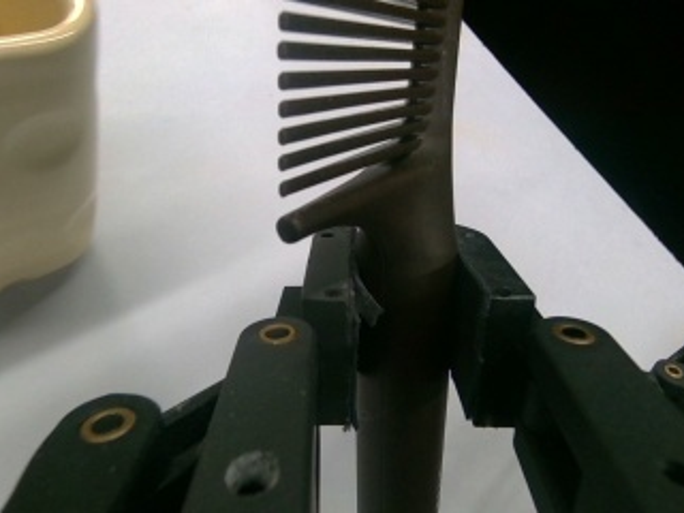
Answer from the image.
Tell me the distance between the camera and the spot at x=146, y=392. Report lengths in m.
~0.174 m.
How far is the comb at pixel x=409, y=214 from where the picture was taken (m)?
~0.084 m.
I need to know: is the spot at x=516, y=50 nearer the camera than the spot at x=672, y=441 is?
No.
the spot at x=370, y=296 or the spot at x=569, y=353 nearer to camera
The spot at x=569, y=353.
Quick one: depth of the spot at x=554, y=422 (m)?
~0.070 m.
What is the Euclidean distance between the spot at x=370, y=296 and the comb at pixel x=409, y=214 (m)?
~0.018 m.
What's the camera's distance to the spot at x=407, y=287 (m)?
~0.088 m.
